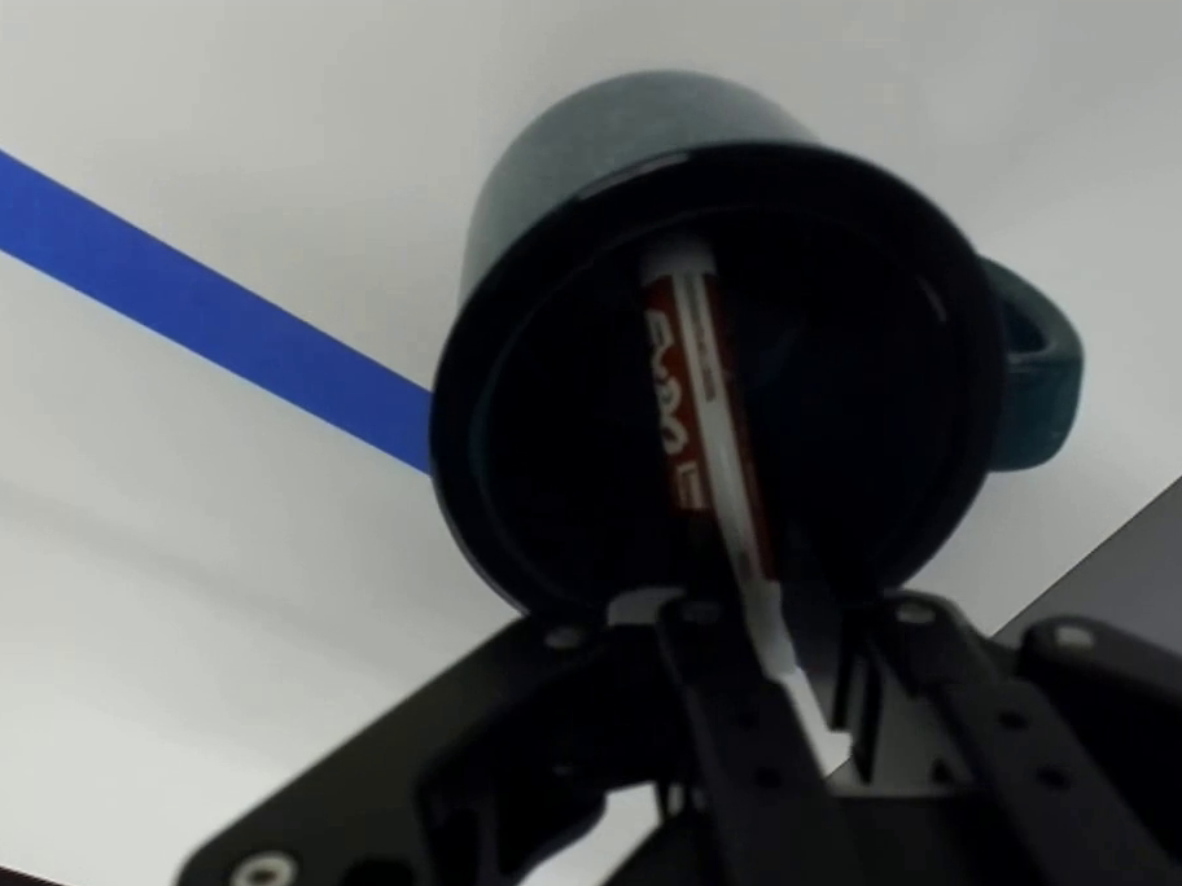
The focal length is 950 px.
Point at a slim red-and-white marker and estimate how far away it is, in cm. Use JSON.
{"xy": [703, 416], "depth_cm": 16.8}
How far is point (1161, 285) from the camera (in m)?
0.252
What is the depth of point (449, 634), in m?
0.303
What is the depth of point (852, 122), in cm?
22.5
